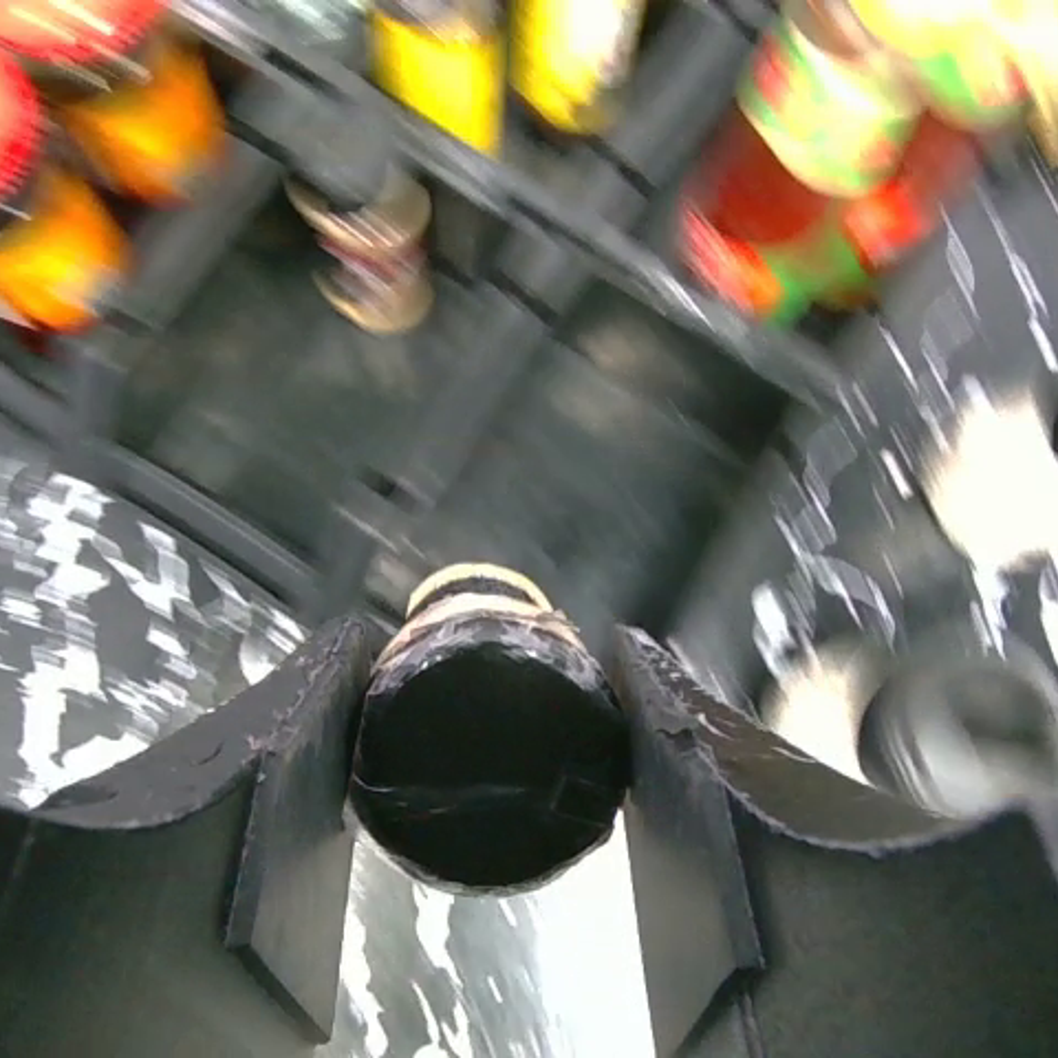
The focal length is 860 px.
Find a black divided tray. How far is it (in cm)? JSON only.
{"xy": [563, 428], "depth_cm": 38.8}
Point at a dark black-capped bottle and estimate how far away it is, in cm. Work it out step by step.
Position in the image: (490, 776)
Opposite edges: (364, 705), (628, 758)
Size in pixels = sqrt((628 - 364)**2 + (758 - 705)**2) = 269 px
Physical size ~ 3.7 cm
Distance from the camera = focal length * physical size / size in pixels = 860 * 3.7 / 269 = 11.8 cm
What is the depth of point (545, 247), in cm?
32.2
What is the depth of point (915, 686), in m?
0.26
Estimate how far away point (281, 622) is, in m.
0.37
